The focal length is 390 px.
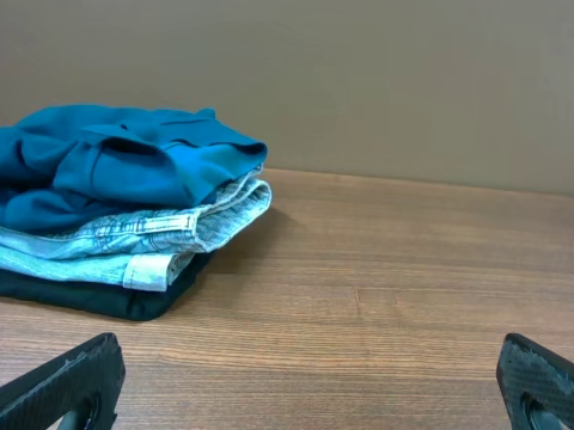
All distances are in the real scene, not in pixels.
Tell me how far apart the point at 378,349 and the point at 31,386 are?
0.288 metres

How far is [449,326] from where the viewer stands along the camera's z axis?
1.137ft

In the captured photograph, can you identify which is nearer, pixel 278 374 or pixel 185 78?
pixel 278 374

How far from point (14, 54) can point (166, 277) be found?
0.450m

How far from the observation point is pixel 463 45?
52.1cm

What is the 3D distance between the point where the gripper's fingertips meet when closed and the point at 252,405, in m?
0.201

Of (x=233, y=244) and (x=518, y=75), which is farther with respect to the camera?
(x=518, y=75)

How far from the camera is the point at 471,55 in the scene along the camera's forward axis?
1.725ft

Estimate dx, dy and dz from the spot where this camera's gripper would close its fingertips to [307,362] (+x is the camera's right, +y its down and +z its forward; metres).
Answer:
(0.011, 0.082, 0.208)

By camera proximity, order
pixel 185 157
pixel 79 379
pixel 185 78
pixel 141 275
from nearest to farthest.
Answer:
pixel 79 379
pixel 141 275
pixel 185 157
pixel 185 78

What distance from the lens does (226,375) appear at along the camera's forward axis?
28.8 cm

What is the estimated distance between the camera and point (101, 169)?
320mm

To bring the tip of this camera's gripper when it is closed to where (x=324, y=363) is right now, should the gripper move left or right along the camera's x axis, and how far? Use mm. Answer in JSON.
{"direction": "right", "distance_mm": 24}

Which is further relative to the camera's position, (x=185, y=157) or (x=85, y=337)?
(x=185, y=157)

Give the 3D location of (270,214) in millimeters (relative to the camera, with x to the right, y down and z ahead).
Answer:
(-20, -1, 496)

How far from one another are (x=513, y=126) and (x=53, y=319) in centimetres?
63.8

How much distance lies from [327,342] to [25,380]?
27.4 centimetres

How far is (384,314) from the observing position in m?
0.354

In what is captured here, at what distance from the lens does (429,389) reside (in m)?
0.287

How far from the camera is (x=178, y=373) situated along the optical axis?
0.944 feet

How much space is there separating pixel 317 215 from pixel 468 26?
328 millimetres

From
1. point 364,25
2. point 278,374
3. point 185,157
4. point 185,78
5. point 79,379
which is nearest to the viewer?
point 79,379

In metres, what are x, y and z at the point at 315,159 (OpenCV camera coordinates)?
(0.046, -0.088, 0.616)

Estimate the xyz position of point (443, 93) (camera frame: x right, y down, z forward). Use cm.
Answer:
(23.0, -17.9, 55.6)

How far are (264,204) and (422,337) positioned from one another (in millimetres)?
209

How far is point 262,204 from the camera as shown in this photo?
428 millimetres

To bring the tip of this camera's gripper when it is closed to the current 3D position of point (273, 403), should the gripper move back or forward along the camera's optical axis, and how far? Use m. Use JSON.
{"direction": "forward", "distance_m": 0.176}
